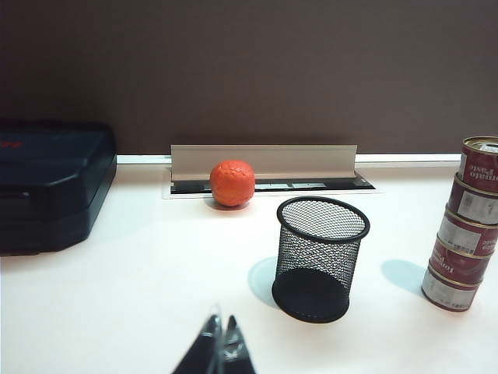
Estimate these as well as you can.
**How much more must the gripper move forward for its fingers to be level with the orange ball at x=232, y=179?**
About 39.4 cm.

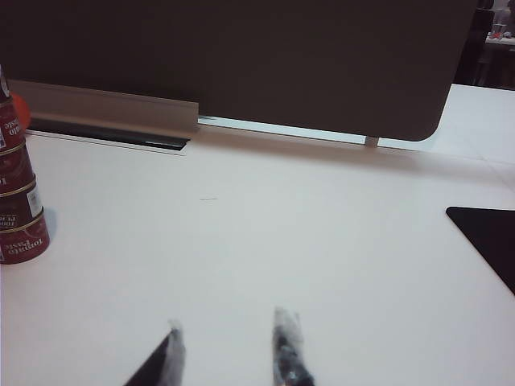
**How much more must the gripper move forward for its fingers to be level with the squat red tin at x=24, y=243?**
About 19.4 cm.

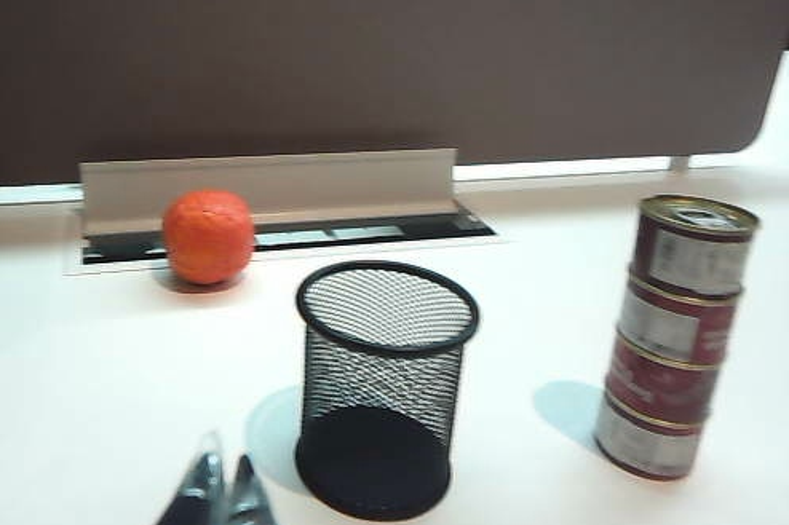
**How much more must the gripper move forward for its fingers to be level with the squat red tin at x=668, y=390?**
About 21.0 cm.

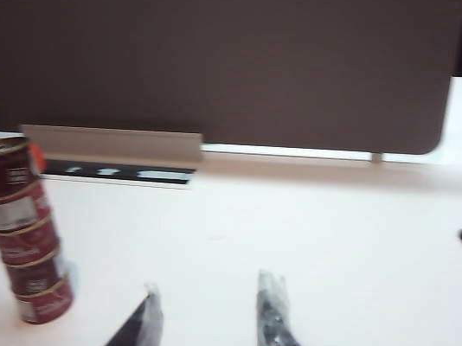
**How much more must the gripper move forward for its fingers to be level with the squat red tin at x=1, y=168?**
About 20.3 cm.

